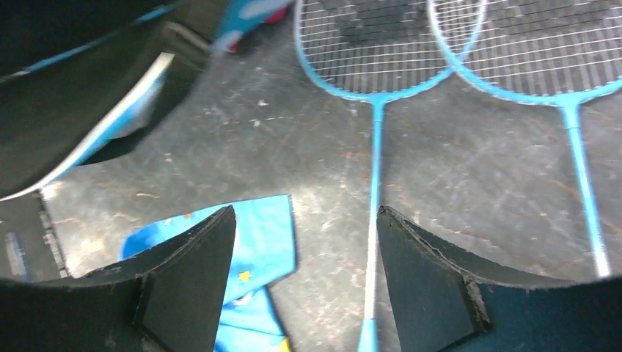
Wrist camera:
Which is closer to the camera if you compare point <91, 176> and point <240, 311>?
Point <240, 311>.

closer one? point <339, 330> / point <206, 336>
Point <206, 336>.

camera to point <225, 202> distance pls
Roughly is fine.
37 cm.

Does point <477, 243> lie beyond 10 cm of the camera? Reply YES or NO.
YES.

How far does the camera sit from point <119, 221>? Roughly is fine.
41 cm.

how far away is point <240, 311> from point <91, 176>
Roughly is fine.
30 cm.

